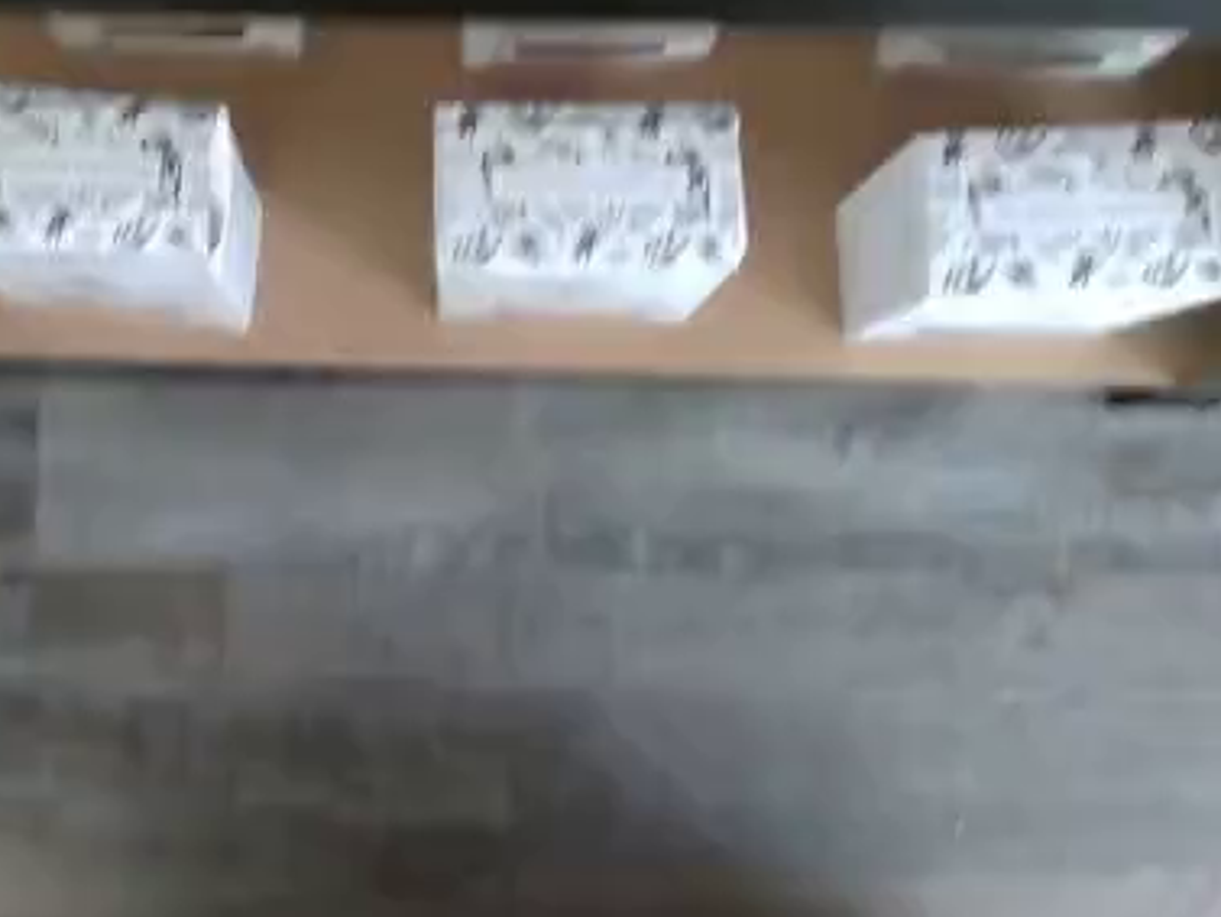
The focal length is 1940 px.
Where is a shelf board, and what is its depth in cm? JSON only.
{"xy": [331, 127], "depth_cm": 96.5}
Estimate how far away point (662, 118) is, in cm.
78.9
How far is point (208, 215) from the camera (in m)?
0.777
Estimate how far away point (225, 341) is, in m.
0.952
